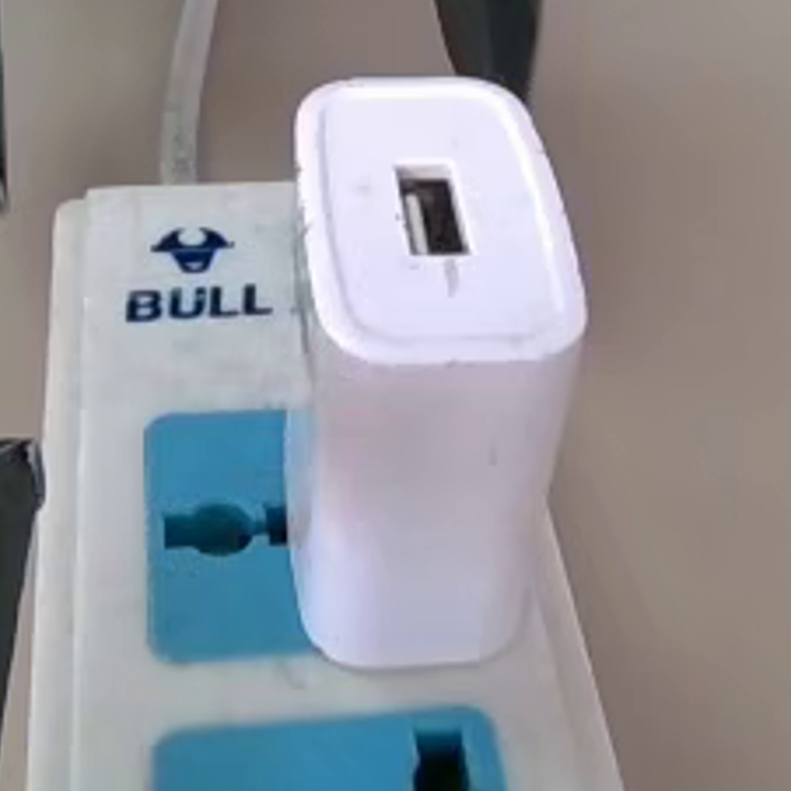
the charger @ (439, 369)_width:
0.023 meters
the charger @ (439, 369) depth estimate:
0.115 meters
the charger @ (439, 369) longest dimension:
0.059 meters
